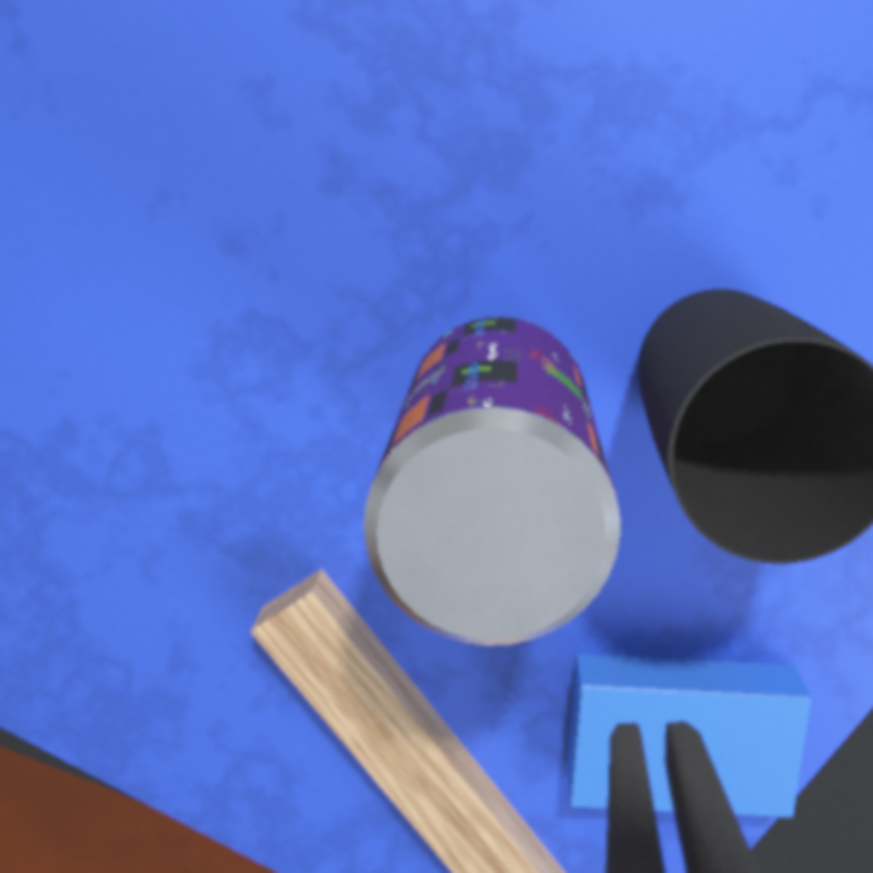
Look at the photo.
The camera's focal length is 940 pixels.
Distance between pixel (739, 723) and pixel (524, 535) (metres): 0.180
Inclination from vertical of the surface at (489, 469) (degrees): 90
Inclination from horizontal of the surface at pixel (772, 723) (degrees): 0
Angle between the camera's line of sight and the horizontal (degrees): 71
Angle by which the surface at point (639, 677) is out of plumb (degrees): 1
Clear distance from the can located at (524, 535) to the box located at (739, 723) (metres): 0.079
